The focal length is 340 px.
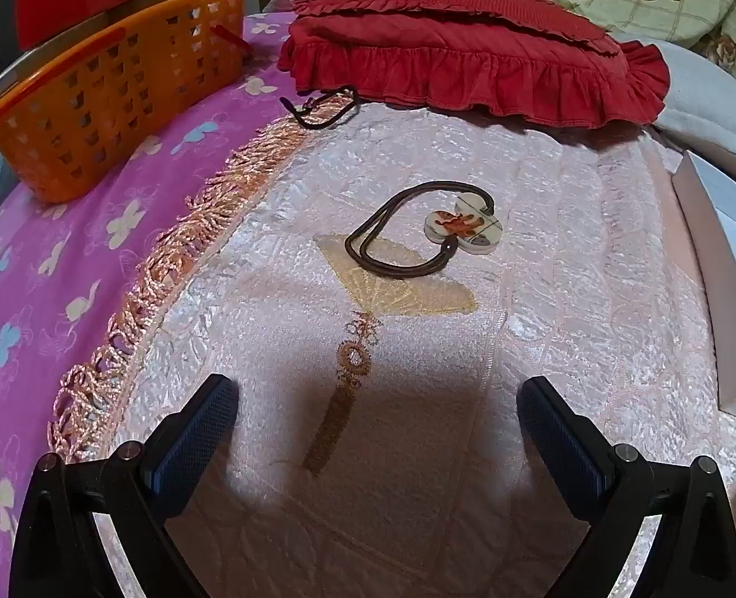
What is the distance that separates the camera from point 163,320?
0.123 metres

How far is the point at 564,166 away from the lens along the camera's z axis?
182 millimetres

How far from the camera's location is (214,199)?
0.164 m

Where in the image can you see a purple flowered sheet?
(24, 270)

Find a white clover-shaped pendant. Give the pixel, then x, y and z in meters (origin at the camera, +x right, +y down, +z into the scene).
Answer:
(462, 226), at (0.043, -0.033, 0.149)

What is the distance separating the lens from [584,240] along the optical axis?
0.481 ft

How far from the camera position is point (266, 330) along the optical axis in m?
0.121

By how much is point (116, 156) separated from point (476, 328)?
0.954 ft

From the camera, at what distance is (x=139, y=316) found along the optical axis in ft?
0.406

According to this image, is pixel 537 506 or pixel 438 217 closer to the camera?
pixel 537 506

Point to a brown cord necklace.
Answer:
[382, 237]

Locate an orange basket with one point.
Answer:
(106, 88)

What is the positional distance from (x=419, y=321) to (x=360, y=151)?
0.114 metres

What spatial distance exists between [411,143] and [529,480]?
18.4 cm

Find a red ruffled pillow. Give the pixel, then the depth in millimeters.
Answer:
[465,55], 178 millimeters

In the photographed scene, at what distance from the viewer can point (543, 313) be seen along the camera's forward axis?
123 millimetres

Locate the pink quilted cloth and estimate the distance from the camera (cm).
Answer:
(575,259), 14.0 cm

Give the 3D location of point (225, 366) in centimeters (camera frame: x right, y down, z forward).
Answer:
(-5.1, 2.4, 11.3)

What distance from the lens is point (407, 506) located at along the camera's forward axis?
0.088 metres

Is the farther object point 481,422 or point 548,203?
point 548,203

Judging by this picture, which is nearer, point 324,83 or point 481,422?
point 481,422

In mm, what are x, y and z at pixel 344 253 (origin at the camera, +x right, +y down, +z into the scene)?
(-10, -19, 140)

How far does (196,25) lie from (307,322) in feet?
0.982
